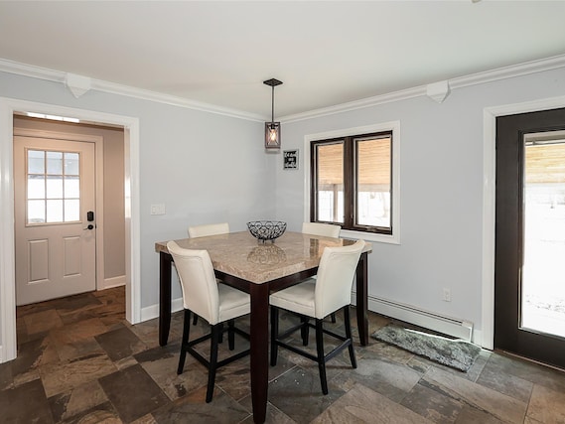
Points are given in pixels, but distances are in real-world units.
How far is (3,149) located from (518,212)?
406 centimetres

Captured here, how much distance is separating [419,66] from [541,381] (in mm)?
2476

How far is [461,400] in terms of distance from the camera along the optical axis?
210 cm

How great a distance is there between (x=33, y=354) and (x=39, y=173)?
7.13ft

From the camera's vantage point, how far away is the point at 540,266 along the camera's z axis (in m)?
2.60

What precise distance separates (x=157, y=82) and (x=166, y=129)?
22.1 inches

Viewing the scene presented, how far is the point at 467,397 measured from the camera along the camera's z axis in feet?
6.99

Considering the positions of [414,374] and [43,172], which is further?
[43,172]

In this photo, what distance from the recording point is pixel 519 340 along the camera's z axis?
8.66 ft

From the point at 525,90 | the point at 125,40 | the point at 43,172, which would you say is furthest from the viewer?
the point at 43,172

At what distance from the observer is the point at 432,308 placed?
312cm

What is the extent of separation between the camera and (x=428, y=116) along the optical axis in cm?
307

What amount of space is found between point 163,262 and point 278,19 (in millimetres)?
2047

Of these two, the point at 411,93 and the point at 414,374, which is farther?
the point at 411,93

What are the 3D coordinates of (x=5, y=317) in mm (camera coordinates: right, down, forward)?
(-2175, 825, 2500)

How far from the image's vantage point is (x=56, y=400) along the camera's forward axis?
6.72 feet

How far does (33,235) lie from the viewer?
376cm

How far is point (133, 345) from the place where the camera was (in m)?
2.78

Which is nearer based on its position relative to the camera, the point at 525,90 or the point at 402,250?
the point at 525,90

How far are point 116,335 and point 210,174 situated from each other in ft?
6.31

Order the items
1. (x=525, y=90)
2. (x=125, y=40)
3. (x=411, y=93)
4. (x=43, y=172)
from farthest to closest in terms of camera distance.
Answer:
(x=43, y=172)
(x=411, y=93)
(x=525, y=90)
(x=125, y=40)

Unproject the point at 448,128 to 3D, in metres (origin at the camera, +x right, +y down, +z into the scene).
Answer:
(1.50, -0.75, 2.94)

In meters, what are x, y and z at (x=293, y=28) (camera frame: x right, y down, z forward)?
(0.06, -1.12, 1.97)
